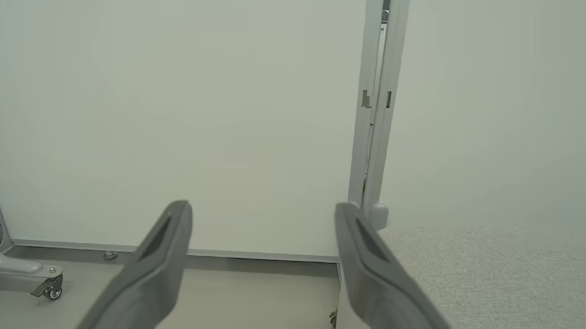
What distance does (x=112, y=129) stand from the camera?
83.2cm

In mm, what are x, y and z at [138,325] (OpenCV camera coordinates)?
(-32, 34, 71)

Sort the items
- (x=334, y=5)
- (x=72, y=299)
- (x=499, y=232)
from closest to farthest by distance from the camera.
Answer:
(x=499, y=232) < (x=334, y=5) < (x=72, y=299)

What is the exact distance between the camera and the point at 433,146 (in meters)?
0.847

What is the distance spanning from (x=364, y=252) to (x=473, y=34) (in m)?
0.807

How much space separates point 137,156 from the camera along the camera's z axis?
85.5 cm

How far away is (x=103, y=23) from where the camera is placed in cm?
75.0

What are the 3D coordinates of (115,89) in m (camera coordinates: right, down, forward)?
(-0.411, -0.174, 0.800)

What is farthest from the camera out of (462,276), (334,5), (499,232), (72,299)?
(72,299)

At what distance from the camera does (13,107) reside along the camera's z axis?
2.651ft

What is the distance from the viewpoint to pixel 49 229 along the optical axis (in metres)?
0.929

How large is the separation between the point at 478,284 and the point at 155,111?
2.328ft

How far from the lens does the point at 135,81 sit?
2.608 feet

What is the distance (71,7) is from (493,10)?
865 millimetres

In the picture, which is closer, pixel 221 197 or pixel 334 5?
pixel 334 5

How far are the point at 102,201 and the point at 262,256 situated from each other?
45.1 centimetres

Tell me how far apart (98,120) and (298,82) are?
19.02 inches

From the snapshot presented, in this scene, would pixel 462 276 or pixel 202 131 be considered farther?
pixel 202 131

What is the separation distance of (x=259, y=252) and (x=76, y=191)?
51.1 cm

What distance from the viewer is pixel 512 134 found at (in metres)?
0.835

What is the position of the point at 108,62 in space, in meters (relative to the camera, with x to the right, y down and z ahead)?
(-0.415, -0.232, 0.779)

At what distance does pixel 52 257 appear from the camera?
99.3 centimetres

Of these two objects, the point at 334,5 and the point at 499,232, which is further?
the point at 334,5
